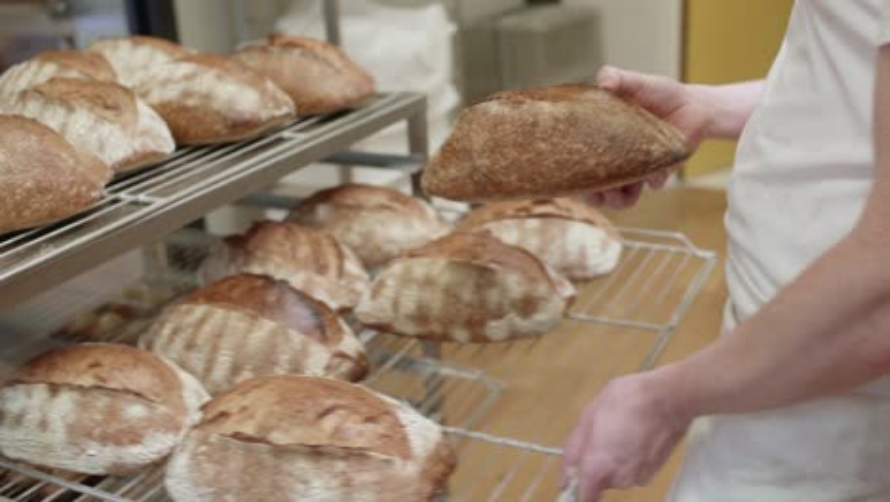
Query: delta depth point (40, 103) vs point (767, 432), in feet? Just the number.
Result: 0.9
Query: Has the crusty bread loaf at (550, 145) got more than 4 ft of space between it and the camera? Write 1 for yes and 0 for no.
Result: 1
Query: From this vantage point, how far off is point (299, 269), in feet? Just the number.
Result: 5.4
Query: Depth reading at point (506, 263), in feet? Just the number.
Result: 5.2
